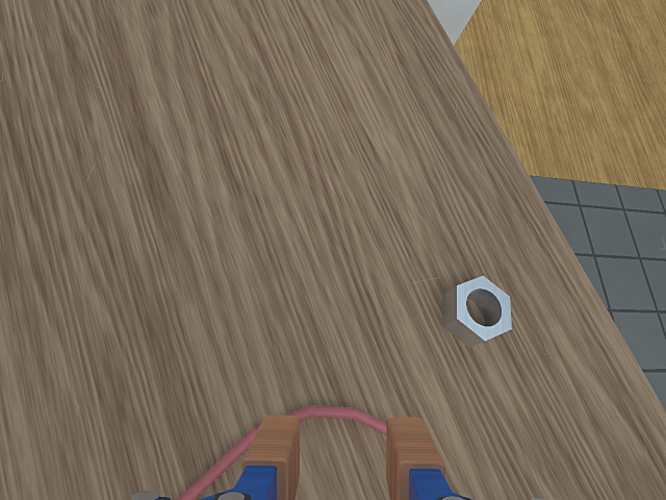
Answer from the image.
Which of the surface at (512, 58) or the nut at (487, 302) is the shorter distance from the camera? nut at (487, 302)
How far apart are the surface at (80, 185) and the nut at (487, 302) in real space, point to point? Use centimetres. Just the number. 18.1
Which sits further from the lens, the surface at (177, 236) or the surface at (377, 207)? surface at (377, 207)
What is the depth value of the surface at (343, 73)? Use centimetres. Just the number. 25.9
